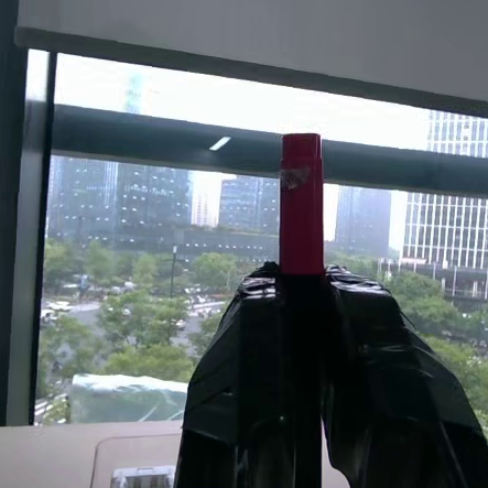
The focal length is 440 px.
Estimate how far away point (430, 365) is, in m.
0.063
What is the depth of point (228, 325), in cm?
7.2
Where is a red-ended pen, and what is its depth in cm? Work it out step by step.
Position in the image: (300, 203)
Endpoints: (301, 133), (301, 274)
Apparent size = 274 - 133 = 141 px
True size ≈ 3.0 cm
Depth = focal length · true size / apparent size = 440 · 3.0 / 141 = 9.4 cm
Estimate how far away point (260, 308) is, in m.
0.071
